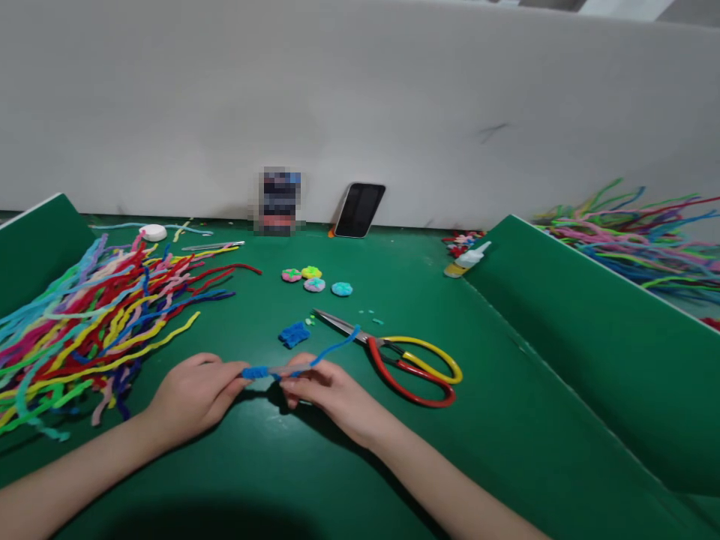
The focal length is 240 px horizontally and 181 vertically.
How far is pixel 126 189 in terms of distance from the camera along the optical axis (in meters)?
0.358

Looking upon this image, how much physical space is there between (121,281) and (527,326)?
0.590 m

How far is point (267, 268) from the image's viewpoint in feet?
1.329

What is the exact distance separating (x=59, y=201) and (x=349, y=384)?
0.471 m

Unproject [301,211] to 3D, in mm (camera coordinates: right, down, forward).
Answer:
(-120, -166, 504)

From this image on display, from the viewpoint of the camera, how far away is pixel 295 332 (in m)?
0.314

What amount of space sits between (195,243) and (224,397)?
1.207ft

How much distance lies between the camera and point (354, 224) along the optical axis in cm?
55.5

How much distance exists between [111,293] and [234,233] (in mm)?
283

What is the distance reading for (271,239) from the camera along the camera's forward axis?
19.15 inches

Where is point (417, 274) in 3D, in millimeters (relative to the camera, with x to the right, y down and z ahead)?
(99, 11, 520)

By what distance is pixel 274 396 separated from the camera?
24.3 centimetres

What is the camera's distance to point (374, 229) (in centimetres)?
63.8

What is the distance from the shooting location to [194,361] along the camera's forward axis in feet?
0.675

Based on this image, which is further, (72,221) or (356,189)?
(356,189)

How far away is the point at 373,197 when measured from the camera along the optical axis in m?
0.526

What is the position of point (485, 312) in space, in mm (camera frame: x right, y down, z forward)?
(188, 91, 484)

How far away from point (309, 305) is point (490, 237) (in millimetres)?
343

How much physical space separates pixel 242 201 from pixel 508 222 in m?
0.456

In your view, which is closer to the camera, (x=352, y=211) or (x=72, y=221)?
(x=72, y=221)
